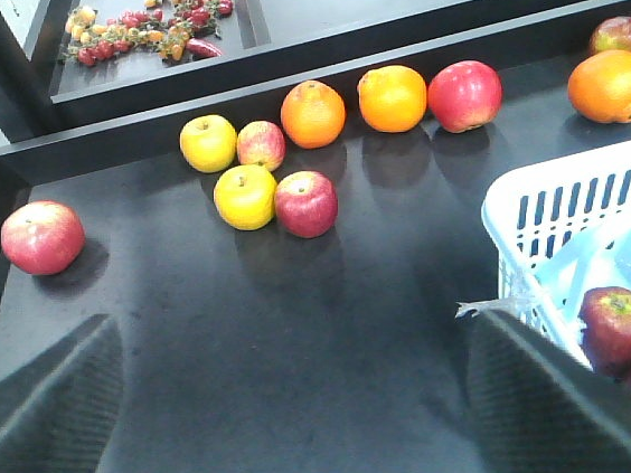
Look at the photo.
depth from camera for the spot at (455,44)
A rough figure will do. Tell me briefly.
79 centimetres.
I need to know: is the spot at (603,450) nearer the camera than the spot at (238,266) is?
Yep.
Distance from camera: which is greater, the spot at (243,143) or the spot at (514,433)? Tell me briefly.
It's the spot at (243,143).
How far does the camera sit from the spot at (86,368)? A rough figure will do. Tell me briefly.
That's 10 centimetres.
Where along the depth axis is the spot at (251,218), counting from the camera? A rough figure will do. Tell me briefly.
67 centimetres or so.
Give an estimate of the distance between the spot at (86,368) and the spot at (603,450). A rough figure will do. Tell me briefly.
8 centimetres or so.
